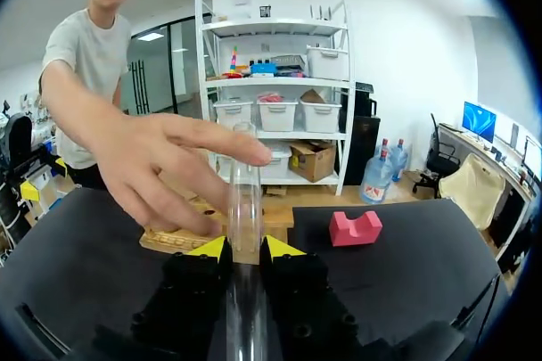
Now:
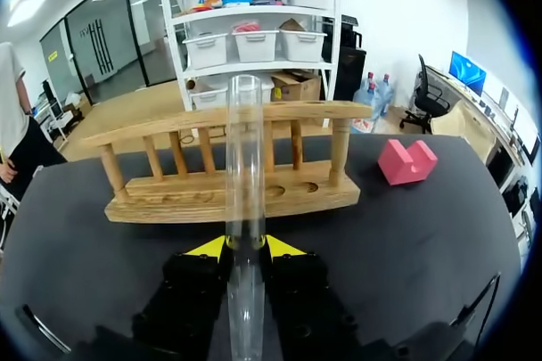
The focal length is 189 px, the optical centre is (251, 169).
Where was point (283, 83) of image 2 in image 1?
[299, 152]
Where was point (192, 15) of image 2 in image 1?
[224, 81]
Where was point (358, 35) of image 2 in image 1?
[373, 102]
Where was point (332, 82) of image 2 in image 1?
[345, 152]
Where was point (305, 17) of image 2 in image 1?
[324, 87]
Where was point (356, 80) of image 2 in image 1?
[370, 148]
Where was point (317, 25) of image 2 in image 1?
[336, 95]
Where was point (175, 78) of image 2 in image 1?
hidden
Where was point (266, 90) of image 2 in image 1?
[283, 158]
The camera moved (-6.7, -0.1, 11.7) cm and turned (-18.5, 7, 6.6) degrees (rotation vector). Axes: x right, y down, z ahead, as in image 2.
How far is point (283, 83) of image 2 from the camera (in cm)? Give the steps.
Same point in image 1: (299, 152)
Lens distortion: too large to triangulate
Estimated depth ≈ 131.2 cm
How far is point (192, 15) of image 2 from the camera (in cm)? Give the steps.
Same point in image 1: (224, 81)
Lens distortion: too large to triangulate
Estimated depth ≈ 85.3 cm
